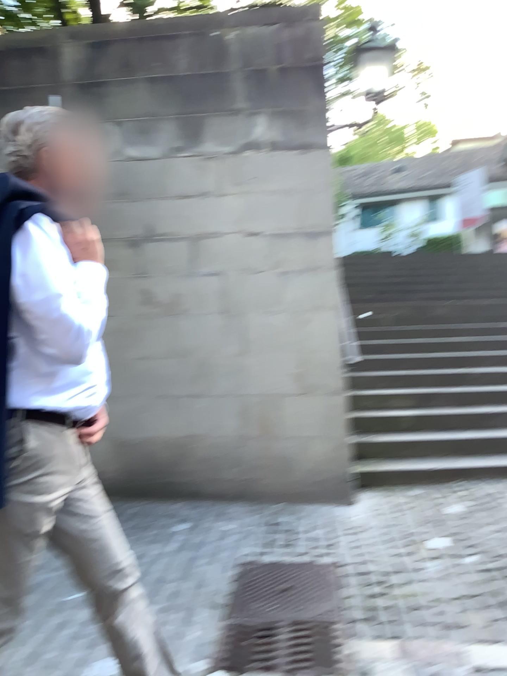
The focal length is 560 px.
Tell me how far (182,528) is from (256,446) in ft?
2.63

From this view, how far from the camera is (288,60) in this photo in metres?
3.96

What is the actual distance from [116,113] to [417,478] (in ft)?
11.5

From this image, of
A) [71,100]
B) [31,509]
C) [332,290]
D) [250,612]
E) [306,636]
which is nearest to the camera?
[31,509]

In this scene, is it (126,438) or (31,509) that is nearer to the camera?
(31,509)

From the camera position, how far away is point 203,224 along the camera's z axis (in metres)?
4.02

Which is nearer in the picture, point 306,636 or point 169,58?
point 306,636

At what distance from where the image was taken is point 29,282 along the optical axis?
1236 millimetres

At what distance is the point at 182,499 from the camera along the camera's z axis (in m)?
3.96

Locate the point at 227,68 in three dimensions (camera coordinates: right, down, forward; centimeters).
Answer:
(-18, -188, 402)

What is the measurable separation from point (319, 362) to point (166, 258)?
1323 mm

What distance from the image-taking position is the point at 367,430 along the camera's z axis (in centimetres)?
481

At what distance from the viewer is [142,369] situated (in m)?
4.06

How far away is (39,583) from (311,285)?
7.99ft

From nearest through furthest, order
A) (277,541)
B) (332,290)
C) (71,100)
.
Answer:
(277,541), (332,290), (71,100)

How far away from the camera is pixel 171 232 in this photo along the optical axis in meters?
4.05

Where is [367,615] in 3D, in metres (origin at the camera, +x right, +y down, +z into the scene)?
(0.50, 1.23, 2.43)

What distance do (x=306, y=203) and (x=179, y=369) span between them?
148 cm

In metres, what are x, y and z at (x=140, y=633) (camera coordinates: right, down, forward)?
(-0.32, 0.87, 1.62)

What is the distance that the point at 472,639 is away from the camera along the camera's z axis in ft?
7.43

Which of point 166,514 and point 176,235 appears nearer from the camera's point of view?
point 166,514

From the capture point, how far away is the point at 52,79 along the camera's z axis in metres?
4.18

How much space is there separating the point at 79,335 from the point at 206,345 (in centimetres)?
267
